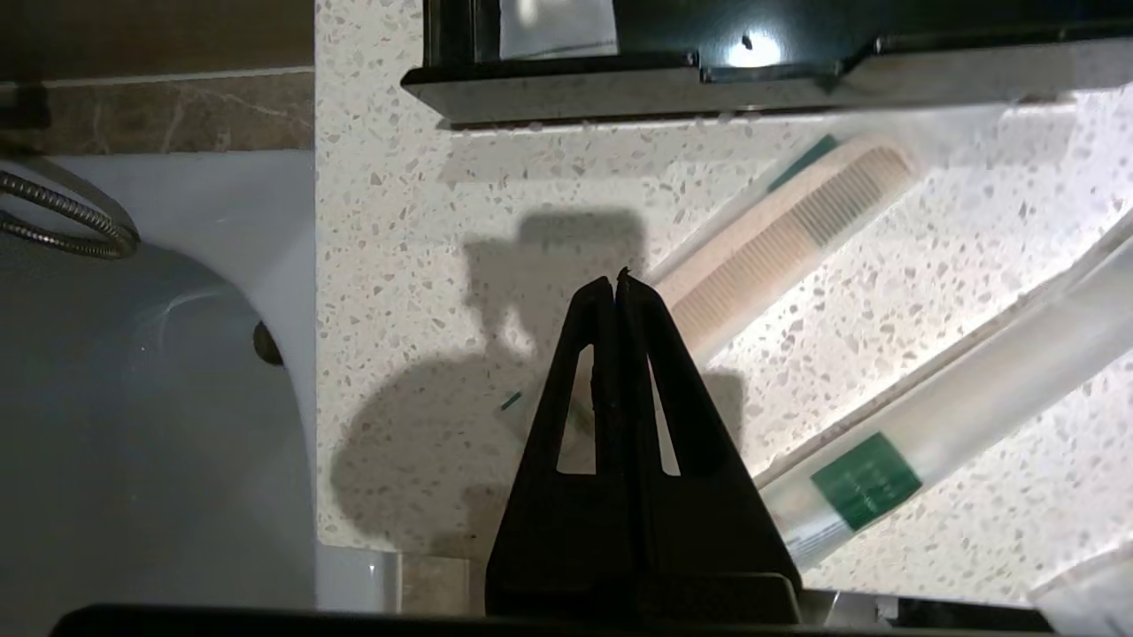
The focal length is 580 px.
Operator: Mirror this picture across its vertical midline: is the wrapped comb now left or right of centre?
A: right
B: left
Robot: B
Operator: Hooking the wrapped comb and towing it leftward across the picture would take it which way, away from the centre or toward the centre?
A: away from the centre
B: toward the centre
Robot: B
